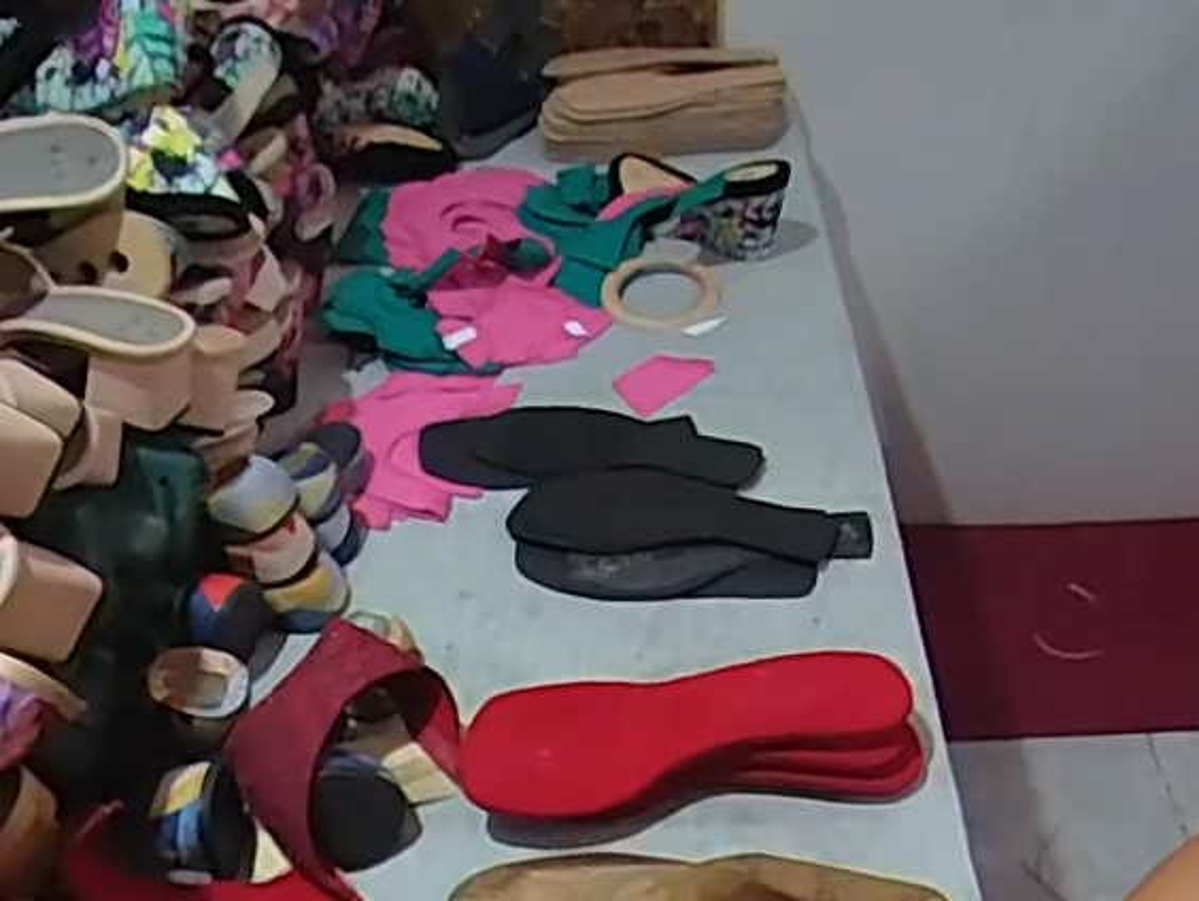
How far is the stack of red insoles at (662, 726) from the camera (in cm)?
64.9
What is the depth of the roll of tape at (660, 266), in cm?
103.9
